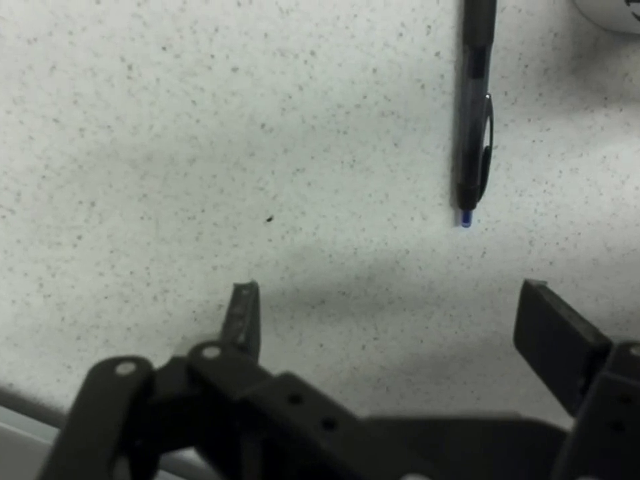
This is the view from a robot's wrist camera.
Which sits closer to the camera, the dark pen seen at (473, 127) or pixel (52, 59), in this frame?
pixel (52, 59)

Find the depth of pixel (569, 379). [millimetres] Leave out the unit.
134

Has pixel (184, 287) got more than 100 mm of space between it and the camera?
yes

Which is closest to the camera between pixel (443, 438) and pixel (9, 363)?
pixel (443, 438)

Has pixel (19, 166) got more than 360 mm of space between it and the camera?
no

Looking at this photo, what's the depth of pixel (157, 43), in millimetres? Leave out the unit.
176

